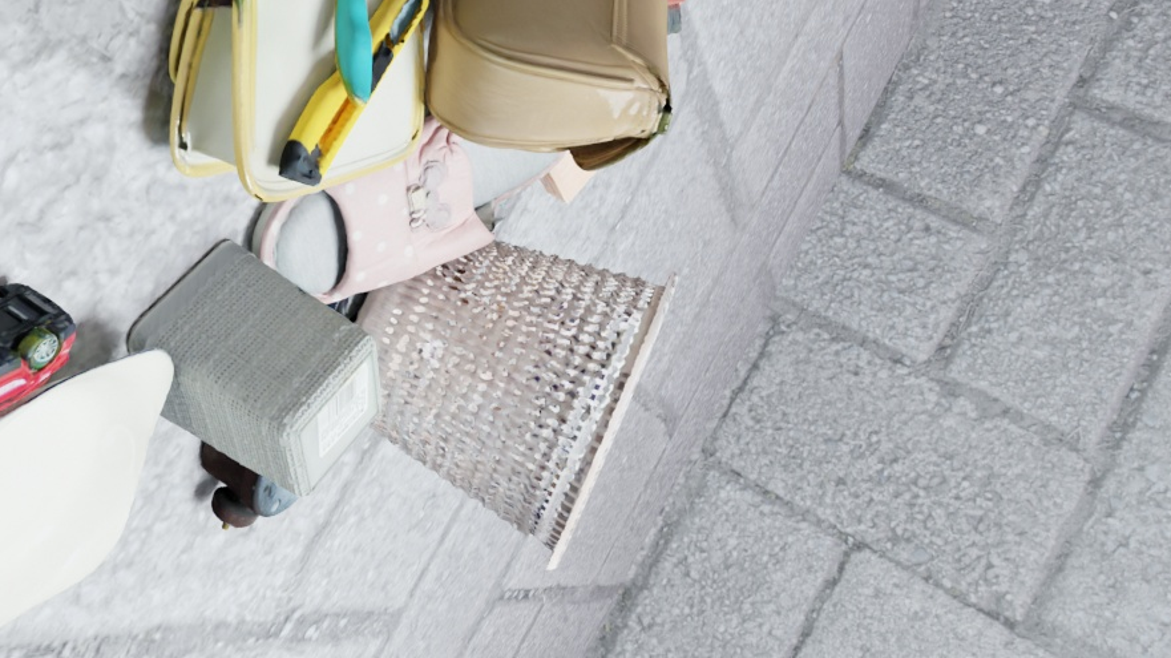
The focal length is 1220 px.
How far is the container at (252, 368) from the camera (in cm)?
69.9
